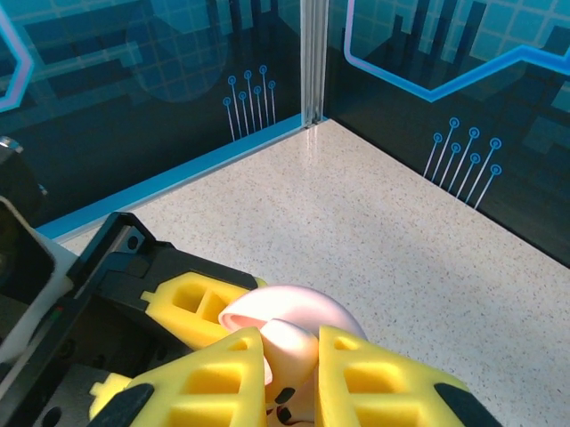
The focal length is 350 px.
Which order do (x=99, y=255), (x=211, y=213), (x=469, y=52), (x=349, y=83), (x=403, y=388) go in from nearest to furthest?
(x=403, y=388)
(x=99, y=255)
(x=469, y=52)
(x=211, y=213)
(x=349, y=83)

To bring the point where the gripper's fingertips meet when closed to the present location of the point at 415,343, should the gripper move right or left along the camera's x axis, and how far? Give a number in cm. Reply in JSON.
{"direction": "right", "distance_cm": 16.6}

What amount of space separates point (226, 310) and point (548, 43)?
52.5cm

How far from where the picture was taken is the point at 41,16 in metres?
0.461

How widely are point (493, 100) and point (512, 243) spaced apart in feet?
0.743

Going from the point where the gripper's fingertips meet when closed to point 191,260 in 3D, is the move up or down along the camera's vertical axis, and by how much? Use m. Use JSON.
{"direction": "up", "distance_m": 0.019}

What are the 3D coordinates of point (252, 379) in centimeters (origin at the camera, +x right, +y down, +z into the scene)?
(-0.6, 3.0, 6.5)

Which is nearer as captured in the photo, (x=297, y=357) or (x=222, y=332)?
(x=297, y=357)

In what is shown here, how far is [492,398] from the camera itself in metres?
0.401

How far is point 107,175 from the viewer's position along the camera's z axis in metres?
0.646

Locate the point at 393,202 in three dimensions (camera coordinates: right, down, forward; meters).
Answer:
(0.191, -0.026, 0.624)

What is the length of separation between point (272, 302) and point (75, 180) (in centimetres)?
64.0

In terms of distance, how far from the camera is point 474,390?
0.407 m

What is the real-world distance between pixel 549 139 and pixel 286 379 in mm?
542

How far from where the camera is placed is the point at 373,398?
0.192 feet

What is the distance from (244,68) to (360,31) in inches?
9.07

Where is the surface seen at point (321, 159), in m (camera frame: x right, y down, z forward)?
(0.071, -0.117, 0.712)

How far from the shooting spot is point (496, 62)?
0.480m

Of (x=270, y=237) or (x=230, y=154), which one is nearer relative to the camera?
(x=270, y=237)

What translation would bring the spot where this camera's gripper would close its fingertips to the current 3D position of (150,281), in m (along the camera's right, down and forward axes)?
(-0.050, -0.012, 0.031)

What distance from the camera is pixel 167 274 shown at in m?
0.125

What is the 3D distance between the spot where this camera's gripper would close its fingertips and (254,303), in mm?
16

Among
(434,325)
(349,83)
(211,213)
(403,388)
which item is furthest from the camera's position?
(349,83)

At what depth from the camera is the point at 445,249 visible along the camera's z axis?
54.9 cm

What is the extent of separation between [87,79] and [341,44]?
0.470 m

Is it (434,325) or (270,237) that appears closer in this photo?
(434,325)

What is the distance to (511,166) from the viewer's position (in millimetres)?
525
